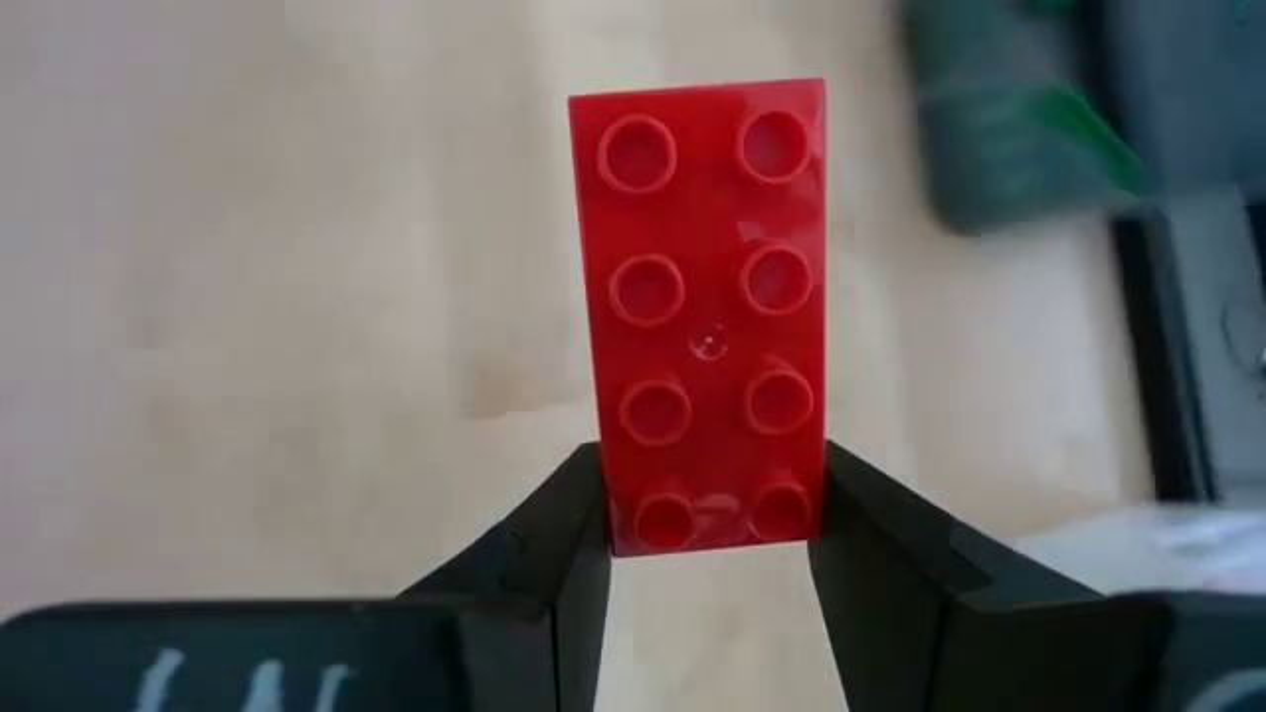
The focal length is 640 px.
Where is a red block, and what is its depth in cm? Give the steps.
Location: (701, 180)
Endpoints: (696, 87), (730, 545)
Size in the image = sqrt((730 - 696)**2 + (545 - 87)**2) = 459 px
Actual size ~ 5.8 cm
Distance = focal length * actual size / size in the image = 640 * 5.8 / 459 = 8.1 cm
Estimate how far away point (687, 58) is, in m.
0.254
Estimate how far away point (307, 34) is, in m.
0.205
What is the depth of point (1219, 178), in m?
0.289
